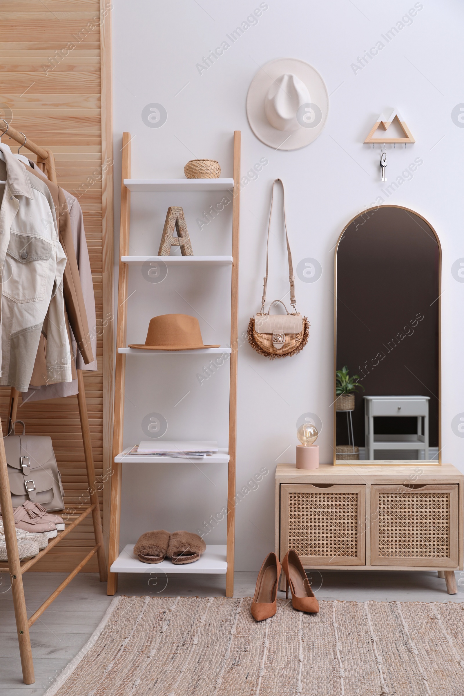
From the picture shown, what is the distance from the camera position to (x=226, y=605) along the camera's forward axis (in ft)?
6.71

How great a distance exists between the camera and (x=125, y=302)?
92.9 inches

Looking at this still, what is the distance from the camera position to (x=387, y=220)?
7.84 feet

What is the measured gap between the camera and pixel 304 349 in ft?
7.95

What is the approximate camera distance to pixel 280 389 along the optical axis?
7.95 ft

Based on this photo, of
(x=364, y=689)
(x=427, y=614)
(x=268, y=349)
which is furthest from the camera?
(x=268, y=349)

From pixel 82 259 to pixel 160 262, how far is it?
0.35 meters

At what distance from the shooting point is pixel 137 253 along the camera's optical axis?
2.46m

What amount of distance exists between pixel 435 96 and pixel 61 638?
9.17 ft

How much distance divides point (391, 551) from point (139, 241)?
5.97 ft

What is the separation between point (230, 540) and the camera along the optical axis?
2.16 meters

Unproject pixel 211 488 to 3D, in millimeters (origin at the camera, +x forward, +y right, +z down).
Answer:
(2426, -100, 675)

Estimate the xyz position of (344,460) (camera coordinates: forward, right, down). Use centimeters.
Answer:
(237, 53, 53)

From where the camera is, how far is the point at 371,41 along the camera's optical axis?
2.38 meters

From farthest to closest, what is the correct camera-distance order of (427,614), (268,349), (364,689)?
(268,349) → (427,614) → (364,689)

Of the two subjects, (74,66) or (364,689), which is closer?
(364,689)

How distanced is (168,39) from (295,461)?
2.11 metres

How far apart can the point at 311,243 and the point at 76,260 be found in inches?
42.8

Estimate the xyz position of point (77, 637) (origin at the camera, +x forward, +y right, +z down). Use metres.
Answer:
(1.82, -0.56, 1.05)

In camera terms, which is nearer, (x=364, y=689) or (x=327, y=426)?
(x=364, y=689)

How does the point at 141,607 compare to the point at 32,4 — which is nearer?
the point at 141,607

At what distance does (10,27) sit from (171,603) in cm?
275

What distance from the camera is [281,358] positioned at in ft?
7.93
